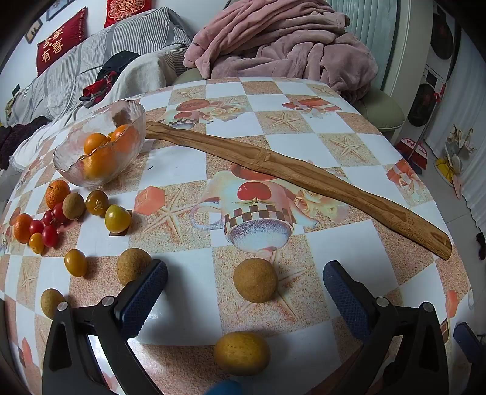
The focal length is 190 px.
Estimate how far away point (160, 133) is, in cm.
19.7
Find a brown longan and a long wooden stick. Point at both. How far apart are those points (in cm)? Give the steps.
Brown longan: at (255, 279), depth ≈ 9.1 cm
Long wooden stick: at (298, 170), depth ≈ 15.4 cm
Offset in the image plane ≈ 8.0 cm
Depth offset = 15.4 − 9.1 = 6.3 cm
Straight-line distance = √(offset in the image plane² + depth offset²) = √(8.0² + 6.3²) = 10.2 cm
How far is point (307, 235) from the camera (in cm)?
12.8
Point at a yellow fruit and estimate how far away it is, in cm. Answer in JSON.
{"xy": [241, 352], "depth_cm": 6.8}
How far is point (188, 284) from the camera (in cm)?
10.6
